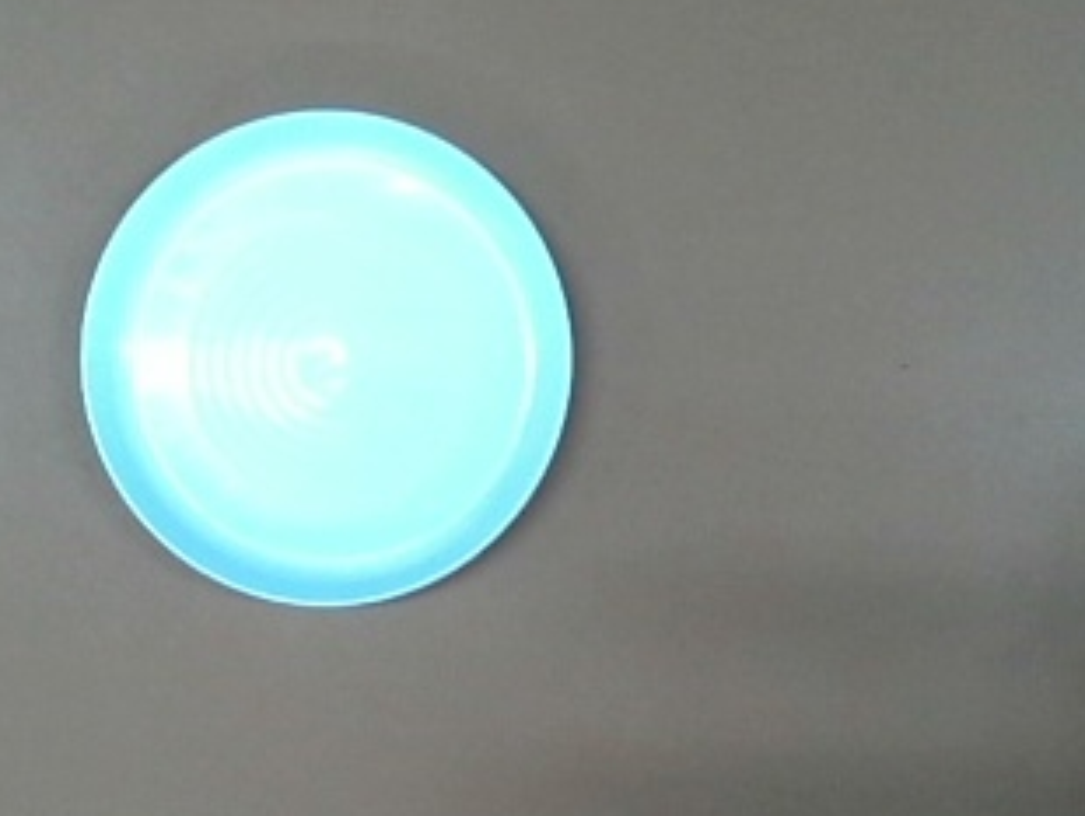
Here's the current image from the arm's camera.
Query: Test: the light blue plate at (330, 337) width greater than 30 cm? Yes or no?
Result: no
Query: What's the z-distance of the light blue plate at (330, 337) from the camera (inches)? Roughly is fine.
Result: 20 in
